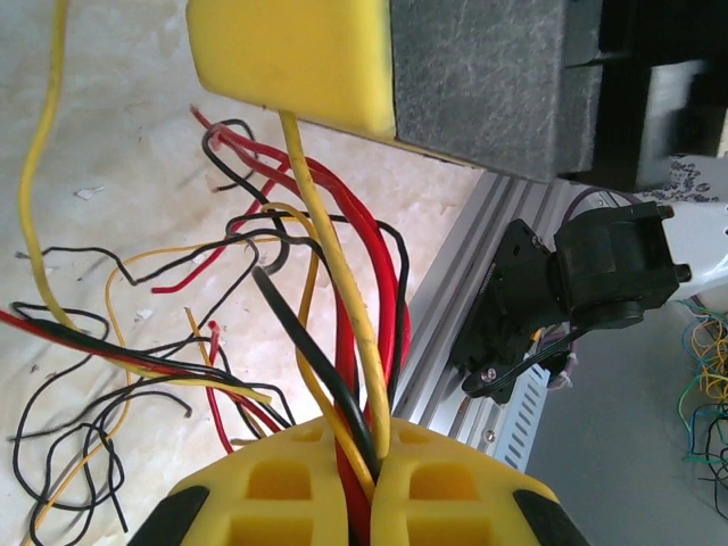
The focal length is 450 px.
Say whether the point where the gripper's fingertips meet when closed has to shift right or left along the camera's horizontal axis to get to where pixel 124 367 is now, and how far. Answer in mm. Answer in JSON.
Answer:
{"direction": "left", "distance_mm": 123}

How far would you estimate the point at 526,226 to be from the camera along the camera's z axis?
487 mm

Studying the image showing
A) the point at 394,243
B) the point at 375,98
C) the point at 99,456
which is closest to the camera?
the point at 375,98

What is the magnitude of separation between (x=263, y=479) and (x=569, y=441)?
447mm

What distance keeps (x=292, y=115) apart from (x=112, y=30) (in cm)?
30.3

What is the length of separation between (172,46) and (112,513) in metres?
0.30

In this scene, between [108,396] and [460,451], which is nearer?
[460,451]

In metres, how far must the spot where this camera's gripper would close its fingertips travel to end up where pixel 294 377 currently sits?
0.21

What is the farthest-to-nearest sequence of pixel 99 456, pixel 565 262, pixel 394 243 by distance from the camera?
pixel 394 243 > pixel 565 262 > pixel 99 456

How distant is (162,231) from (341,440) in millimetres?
246

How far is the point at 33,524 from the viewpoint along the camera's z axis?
0.20 meters

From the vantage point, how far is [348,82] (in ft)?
0.21

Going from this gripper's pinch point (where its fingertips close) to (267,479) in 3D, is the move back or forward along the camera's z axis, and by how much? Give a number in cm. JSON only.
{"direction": "back", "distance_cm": 2.2}

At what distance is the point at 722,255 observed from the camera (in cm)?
29.5

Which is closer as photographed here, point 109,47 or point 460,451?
point 460,451

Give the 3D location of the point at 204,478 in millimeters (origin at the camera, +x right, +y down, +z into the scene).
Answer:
(-23, 30, 67)

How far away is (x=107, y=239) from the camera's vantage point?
25.7 cm

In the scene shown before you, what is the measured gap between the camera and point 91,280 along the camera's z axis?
24.7 centimetres

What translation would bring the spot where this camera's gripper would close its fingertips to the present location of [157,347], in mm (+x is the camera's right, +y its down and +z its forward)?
(-115, 6, 162)

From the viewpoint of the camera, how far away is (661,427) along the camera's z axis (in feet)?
1.73

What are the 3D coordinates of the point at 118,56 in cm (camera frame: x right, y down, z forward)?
(-15.8, -14.6, 29.4)

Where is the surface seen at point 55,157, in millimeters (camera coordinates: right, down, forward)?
(-173, -69, 254)

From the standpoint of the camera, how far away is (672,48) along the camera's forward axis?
0.07 metres

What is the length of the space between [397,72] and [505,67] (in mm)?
15

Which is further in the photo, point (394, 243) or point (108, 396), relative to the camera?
point (394, 243)

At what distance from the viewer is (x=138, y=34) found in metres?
0.31

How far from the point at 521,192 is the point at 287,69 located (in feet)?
1.62
